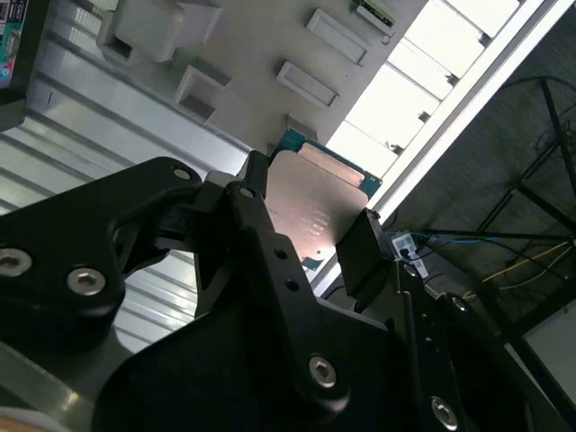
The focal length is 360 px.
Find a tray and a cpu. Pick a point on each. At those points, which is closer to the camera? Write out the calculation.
Tray: at (262, 37), depth ≈ 30.6 cm
Cpu: at (315, 211), depth ≈ 14.5 cm
Comparison: 14.5 < 30.6
Closer: cpu
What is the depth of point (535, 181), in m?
1.233
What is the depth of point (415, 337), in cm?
8.3
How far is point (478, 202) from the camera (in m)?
1.290
